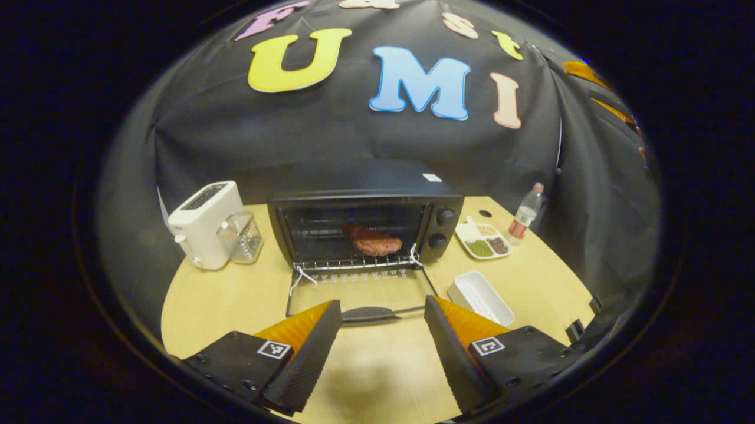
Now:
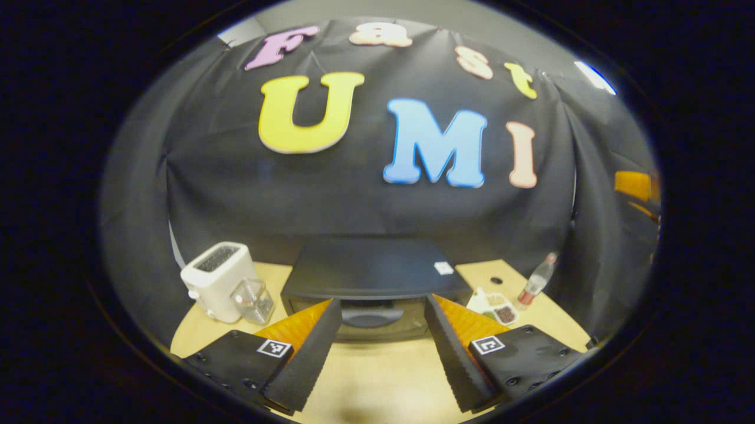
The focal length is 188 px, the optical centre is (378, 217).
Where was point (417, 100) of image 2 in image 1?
[402, 48]
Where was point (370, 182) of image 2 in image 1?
[356, 111]
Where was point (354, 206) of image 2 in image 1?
[341, 137]
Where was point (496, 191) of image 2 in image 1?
[481, 127]
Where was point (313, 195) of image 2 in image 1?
[300, 130]
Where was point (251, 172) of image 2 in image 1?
[237, 116]
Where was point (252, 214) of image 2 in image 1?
[239, 158]
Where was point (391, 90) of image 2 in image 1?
[378, 40]
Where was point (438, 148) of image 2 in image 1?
[422, 84]
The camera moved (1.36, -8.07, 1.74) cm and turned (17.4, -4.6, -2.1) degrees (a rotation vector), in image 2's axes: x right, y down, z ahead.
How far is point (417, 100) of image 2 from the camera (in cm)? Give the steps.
In image 1: (402, 48)
Lens distortion: too large to triangulate
Depth by eye ≈ 51.5 cm
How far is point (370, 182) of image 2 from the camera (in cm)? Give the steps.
In image 1: (356, 111)
Lens distortion: too large to triangulate
Depth by eye ≈ 60.0 cm
